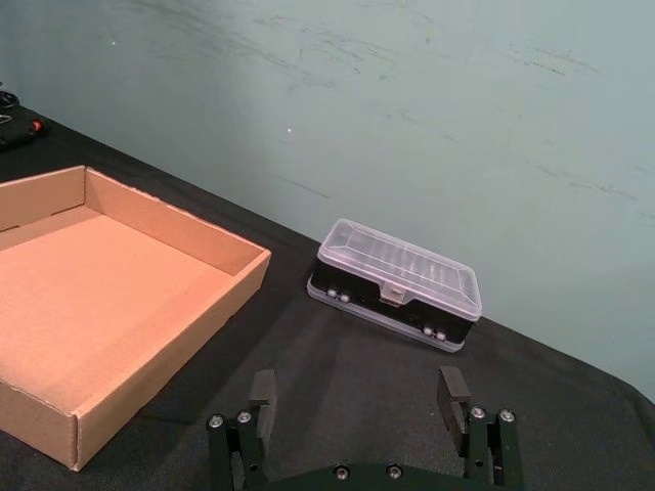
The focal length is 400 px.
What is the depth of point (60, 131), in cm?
51.5
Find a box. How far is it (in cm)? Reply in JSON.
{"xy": [119, 283], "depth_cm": 31.0}
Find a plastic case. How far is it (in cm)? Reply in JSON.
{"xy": [376, 276], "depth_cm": 35.4}
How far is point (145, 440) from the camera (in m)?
0.21
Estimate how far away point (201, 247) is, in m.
0.37
